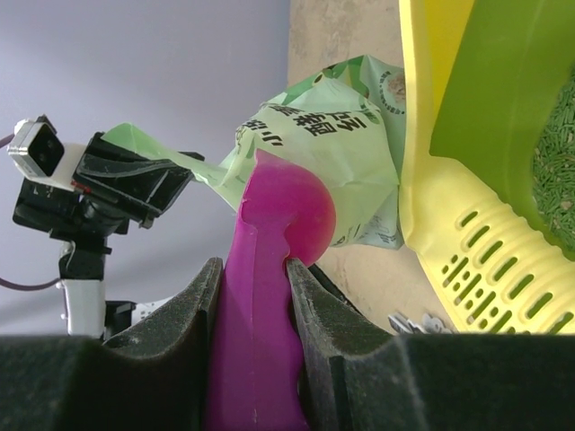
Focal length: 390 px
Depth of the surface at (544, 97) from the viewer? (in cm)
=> 26.4 centimetres
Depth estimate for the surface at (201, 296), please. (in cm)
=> 9.8 centimetres
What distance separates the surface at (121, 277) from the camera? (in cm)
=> 92.1 centimetres
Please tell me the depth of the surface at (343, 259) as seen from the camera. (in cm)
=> 60.7 centimetres
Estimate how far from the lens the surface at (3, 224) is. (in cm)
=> 80.1 centimetres
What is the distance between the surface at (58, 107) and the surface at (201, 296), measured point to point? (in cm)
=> 86.6 centimetres
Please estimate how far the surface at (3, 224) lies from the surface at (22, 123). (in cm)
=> 56.5 centimetres
